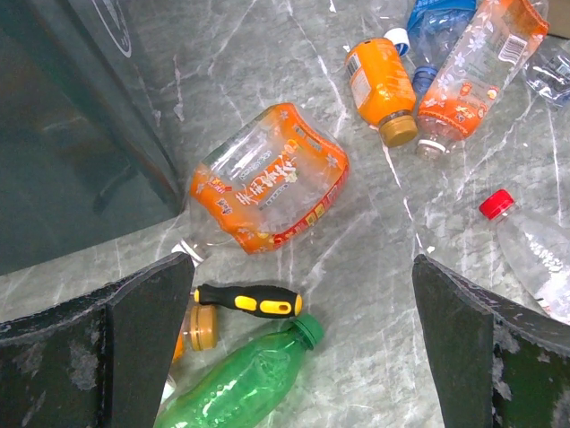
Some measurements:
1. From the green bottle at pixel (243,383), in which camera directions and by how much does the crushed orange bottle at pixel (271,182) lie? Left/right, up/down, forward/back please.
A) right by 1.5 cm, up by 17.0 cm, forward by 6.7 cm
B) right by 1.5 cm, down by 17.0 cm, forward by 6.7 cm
A)
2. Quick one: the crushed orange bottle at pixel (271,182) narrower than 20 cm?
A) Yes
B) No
A)
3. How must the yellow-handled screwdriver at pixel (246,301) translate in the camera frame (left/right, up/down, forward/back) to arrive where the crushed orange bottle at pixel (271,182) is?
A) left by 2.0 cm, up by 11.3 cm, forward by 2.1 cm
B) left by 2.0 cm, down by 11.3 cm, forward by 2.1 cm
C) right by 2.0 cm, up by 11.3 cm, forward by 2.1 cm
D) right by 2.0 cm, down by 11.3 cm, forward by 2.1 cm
C)
